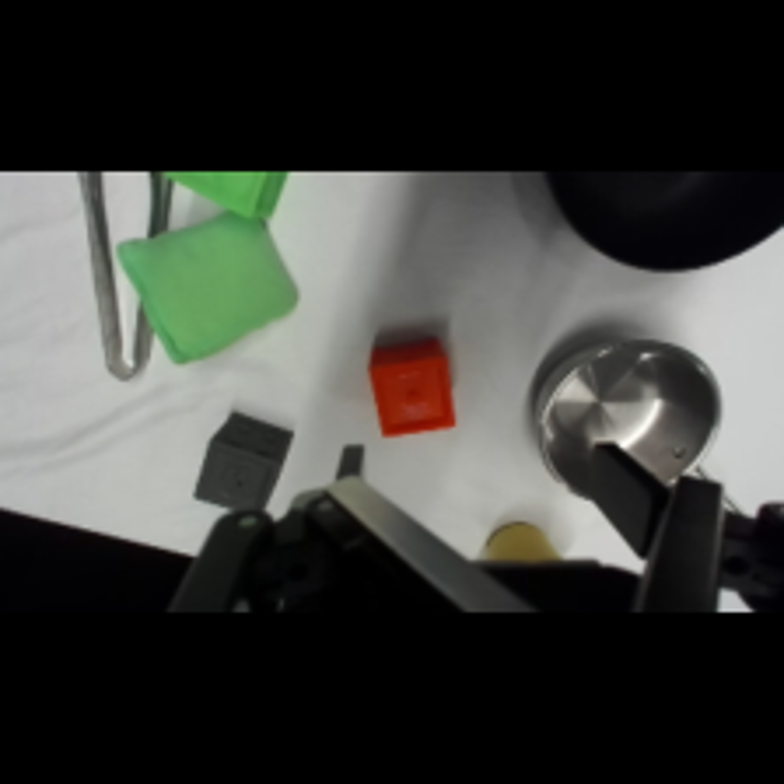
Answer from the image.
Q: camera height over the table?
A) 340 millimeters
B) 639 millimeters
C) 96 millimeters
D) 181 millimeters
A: A
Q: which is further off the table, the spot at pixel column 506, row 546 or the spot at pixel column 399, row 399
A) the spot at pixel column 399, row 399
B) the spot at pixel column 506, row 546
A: A
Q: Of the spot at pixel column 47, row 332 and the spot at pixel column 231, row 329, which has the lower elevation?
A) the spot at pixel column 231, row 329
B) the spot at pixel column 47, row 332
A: B
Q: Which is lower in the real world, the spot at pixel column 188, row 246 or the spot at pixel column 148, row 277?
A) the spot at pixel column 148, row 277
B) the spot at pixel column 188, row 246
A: B
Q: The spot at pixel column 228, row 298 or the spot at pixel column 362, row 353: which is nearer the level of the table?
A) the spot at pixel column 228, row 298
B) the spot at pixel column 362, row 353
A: B
